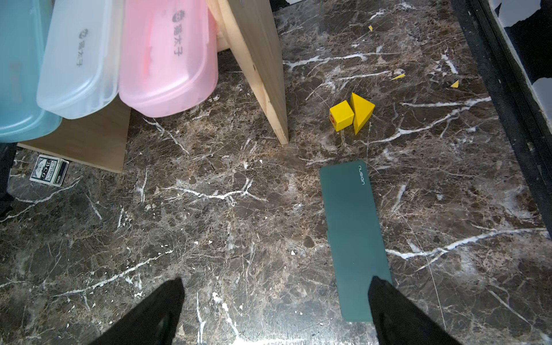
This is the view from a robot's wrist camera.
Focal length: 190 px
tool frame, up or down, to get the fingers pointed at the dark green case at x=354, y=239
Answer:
down
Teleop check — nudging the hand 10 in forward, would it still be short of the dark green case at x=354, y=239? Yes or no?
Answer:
No.
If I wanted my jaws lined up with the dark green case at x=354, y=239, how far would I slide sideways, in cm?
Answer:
11.0 right
